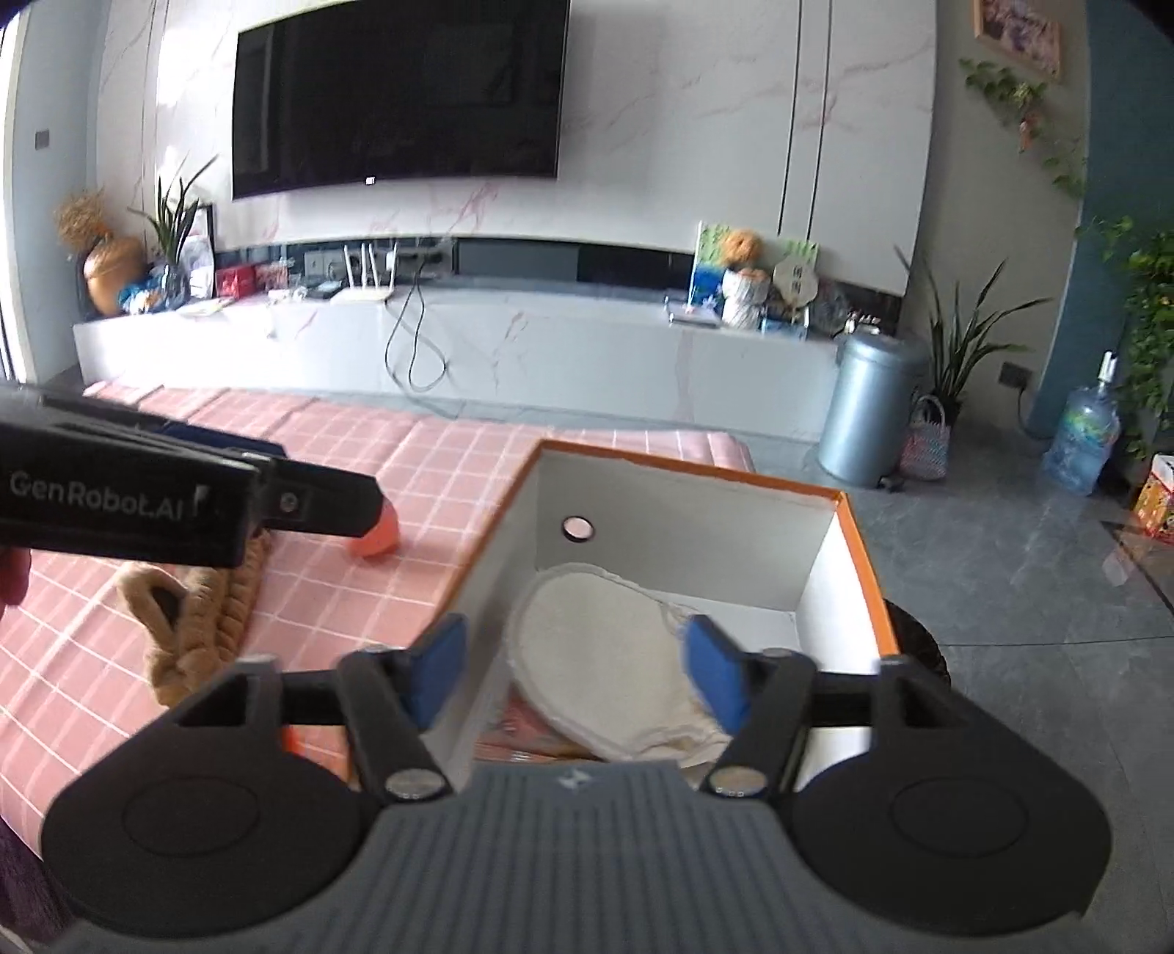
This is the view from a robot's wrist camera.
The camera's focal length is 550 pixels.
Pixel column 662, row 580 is 1.6 cm above the table.
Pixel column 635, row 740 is 3.6 cm above the table.
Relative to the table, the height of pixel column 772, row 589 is 2.4 cm.
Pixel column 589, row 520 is 5.8 cm above the table.
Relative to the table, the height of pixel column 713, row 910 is 21.5 cm.
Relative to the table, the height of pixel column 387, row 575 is 0.0 cm.
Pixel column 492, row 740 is 2.1 cm above the table.
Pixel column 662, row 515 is 7.1 cm above the table.
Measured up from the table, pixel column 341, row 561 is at 0.0 cm.
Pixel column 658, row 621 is 4.7 cm above the table.
